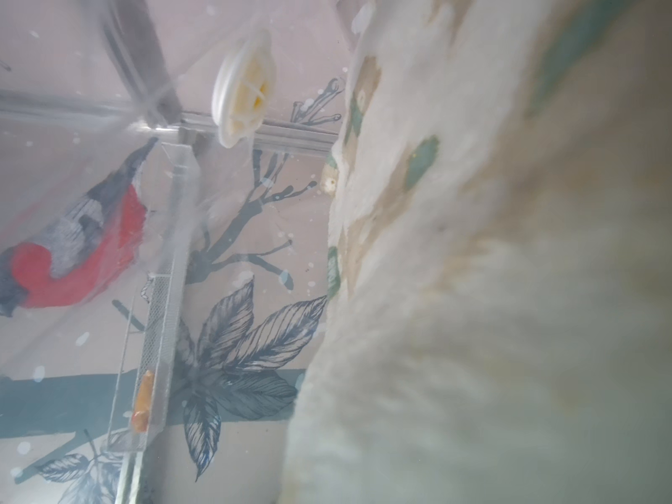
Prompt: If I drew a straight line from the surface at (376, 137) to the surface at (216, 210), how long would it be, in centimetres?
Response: They're about 50.4 cm apart.

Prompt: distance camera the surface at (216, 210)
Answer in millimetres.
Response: Roughly 588 mm.

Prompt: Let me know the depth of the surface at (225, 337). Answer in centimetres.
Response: 53.8 cm from the camera.

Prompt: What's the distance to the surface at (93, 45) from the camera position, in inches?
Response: Approximately 17.4 in.

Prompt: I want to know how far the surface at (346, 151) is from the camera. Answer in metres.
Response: Roughly 0.216 m from the viewpoint.

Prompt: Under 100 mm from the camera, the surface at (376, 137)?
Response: nope

